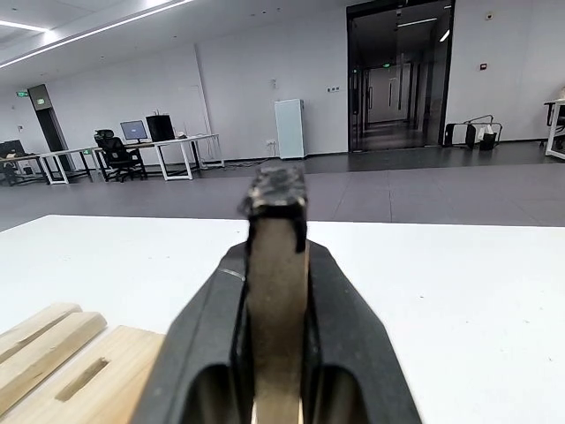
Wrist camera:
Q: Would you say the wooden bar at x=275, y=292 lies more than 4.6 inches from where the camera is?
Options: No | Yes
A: No
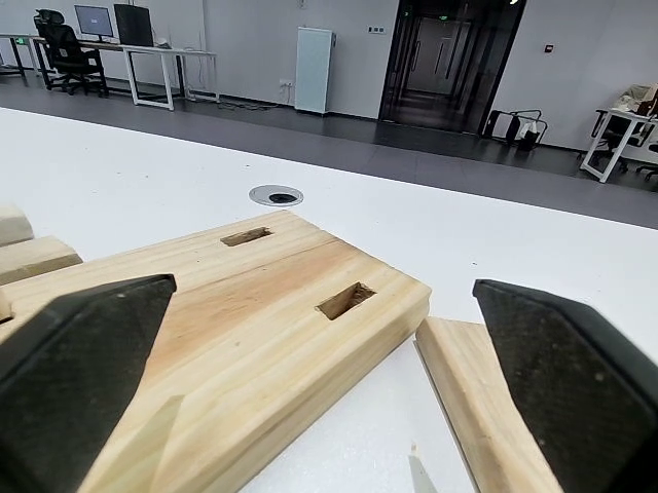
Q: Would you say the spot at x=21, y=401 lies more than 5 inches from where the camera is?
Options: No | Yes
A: No
